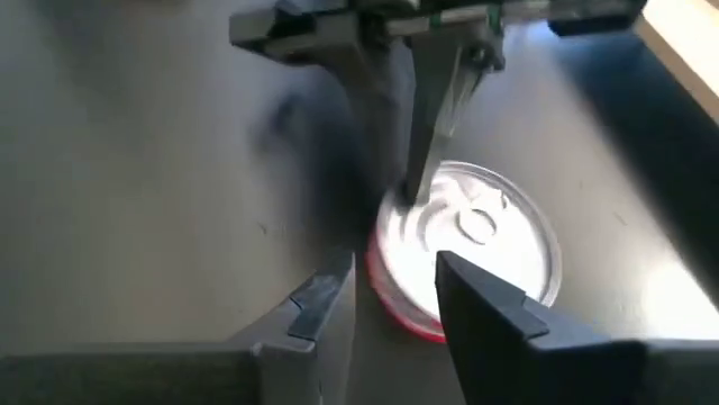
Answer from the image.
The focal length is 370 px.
Q1. I want to know how far the spot at pixel (411, 160) is from the camera.
A1. Roughly 6.7 inches from the viewpoint.

Q2. Taking the spot at pixel (173, 178) as the closer one, how much farther is the spot at pixel (646, 173)?
A2. That's about 2.8 inches.

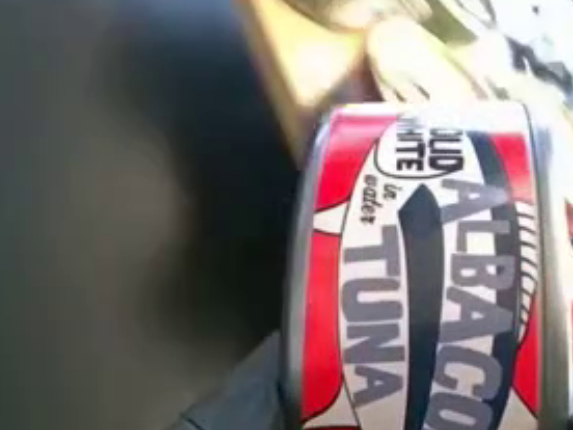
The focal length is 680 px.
Q3. I want to know how far the spot at pixel (393, 271) is from the camera.
A3. Roughly 3.1 inches from the viewpoint.

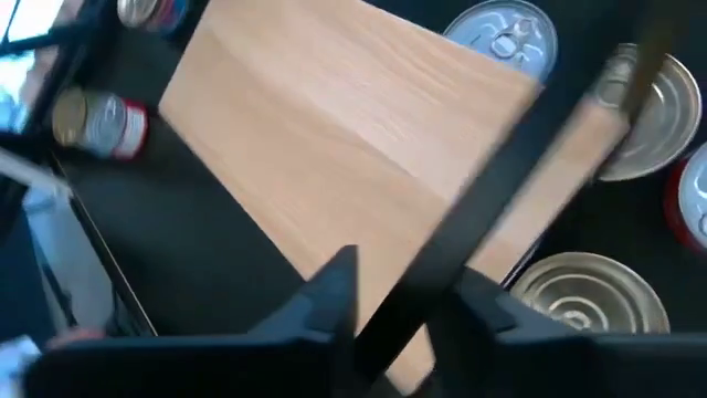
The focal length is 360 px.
Q4. I want to know how far the spot at pixel (508, 343) is from the camera.
A4. Roughly 2.2 inches from the viewpoint.

